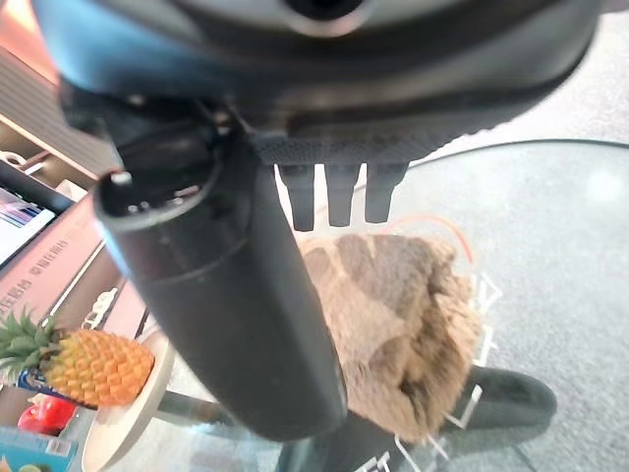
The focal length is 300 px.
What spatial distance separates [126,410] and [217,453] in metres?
0.15

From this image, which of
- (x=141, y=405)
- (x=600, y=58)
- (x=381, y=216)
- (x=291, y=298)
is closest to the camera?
(x=291, y=298)

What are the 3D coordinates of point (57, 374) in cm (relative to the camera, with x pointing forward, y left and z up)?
(33.7, 29.3, -14.7)

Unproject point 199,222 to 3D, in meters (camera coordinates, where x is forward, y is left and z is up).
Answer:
(0.051, 0.020, 0.004)

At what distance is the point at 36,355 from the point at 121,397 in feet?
0.35

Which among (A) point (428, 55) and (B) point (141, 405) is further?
(B) point (141, 405)

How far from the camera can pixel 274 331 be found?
0.07m

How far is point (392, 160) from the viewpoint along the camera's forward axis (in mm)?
73

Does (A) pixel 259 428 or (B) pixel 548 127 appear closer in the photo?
(A) pixel 259 428

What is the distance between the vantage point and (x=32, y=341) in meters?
0.35

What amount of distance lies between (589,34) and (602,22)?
3.292ft

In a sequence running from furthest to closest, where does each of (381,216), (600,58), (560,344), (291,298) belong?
(600,58) → (560,344) → (381,216) → (291,298)

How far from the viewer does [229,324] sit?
0.201 feet

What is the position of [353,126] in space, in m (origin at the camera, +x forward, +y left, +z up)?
(0.058, -0.008, 0.023)

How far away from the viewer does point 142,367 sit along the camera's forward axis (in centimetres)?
37.1

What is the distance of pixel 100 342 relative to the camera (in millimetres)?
362

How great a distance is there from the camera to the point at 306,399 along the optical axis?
7.8 cm

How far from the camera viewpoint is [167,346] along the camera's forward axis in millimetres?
386

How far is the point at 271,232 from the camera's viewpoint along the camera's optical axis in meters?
0.06

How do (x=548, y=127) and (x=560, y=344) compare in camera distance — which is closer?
(x=560, y=344)

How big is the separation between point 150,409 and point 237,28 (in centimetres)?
40.1

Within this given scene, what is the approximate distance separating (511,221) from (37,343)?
762mm

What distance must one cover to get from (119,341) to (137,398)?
7.5 cm
